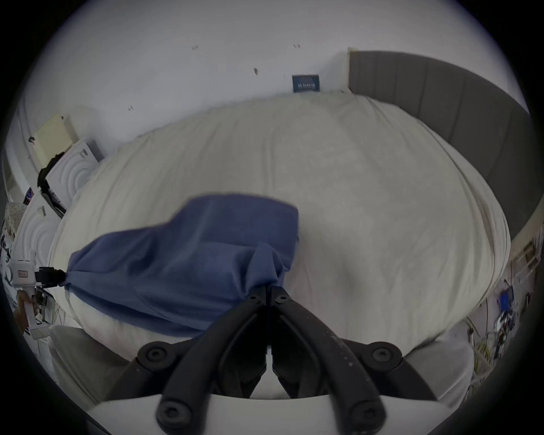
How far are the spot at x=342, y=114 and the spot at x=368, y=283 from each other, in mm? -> ~492 mm
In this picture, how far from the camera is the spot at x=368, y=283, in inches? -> It's 5.7 in away.
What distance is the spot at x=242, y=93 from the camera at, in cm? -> 83.3 cm or so.
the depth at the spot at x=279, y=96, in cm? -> Depth: 74.5 cm.
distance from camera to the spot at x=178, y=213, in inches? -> Around 9.0 in.
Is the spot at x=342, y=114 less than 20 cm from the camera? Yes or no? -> no
